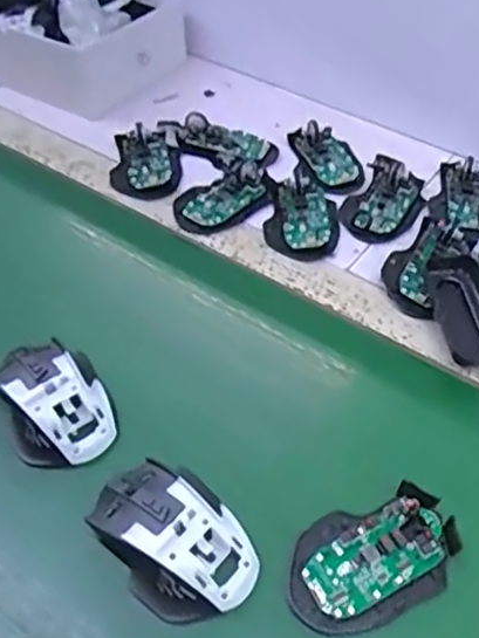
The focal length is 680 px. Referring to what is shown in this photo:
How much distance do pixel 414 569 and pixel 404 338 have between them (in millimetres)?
202

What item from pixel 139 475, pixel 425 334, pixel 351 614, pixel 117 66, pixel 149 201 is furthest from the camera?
pixel 117 66

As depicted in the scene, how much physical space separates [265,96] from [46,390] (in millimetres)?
488

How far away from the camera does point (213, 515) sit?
44.4 centimetres

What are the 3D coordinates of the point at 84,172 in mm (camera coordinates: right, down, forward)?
(-162, -155, 734)

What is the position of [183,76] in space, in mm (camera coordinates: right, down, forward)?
(-69, -304, 854)

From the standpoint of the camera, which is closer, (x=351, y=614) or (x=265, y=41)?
(x=351, y=614)

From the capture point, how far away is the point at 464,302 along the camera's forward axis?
0.580 metres

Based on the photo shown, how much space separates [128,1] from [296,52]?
249 millimetres

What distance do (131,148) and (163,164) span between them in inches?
1.78

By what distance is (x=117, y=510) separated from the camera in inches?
18.00

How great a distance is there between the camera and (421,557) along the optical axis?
17.37 inches

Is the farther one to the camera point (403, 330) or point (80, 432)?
point (403, 330)

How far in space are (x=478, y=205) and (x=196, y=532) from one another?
0.447 metres

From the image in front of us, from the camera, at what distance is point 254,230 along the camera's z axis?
2.211ft

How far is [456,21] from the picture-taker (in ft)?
3.229

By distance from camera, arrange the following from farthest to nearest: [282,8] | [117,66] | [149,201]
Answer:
[282,8] > [117,66] > [149,201]

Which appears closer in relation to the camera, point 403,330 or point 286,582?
point 286,582

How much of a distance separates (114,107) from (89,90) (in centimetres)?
3.6

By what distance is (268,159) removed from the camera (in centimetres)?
75.3

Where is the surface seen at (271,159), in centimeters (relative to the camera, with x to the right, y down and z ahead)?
(3.6, -17.8, 75.5)

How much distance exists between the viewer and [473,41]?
995 mm

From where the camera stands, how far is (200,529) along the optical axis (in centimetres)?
43.8
